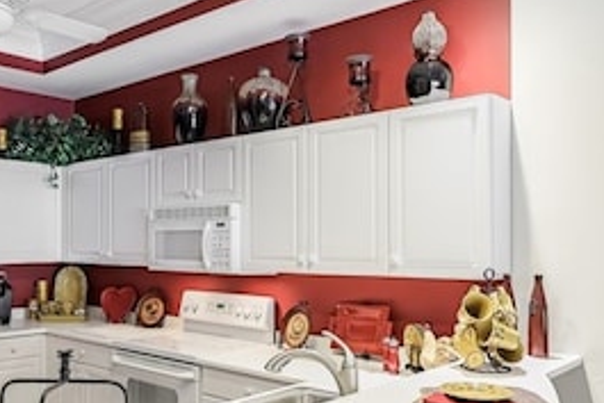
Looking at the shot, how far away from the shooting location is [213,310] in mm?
3987

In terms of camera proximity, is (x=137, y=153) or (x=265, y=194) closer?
(x=265, y=194)

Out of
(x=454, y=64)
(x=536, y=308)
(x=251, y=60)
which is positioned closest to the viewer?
(x=536, y=308)

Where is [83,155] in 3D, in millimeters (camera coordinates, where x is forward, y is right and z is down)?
(4692, -1664, -338)

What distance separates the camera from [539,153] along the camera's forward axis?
286cm

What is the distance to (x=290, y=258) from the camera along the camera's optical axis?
11.2 ft

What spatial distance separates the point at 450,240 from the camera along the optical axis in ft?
9.44

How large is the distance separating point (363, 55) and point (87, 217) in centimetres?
231

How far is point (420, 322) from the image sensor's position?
129 inches

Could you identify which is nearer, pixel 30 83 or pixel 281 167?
pixel 281 167

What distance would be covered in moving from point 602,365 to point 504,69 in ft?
4.35

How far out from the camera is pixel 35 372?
415 cm

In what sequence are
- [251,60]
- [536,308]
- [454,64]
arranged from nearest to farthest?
[536,308] < [454,64] < [251,60]

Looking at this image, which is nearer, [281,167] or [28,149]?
[281,167]

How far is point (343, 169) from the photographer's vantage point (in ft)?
10.6

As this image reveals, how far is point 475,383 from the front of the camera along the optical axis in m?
2.07

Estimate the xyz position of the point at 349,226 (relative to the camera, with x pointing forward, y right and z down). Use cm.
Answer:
(319, 21, 13)

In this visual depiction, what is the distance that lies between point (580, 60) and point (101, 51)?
8.92 feet

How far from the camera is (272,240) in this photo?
3493 mm

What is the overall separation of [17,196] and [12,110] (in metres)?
0.73

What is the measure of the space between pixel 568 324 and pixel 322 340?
4.23 feet

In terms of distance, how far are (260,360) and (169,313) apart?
4.31 ft

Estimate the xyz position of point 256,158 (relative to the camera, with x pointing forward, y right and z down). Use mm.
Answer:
(3577, -272, -229)
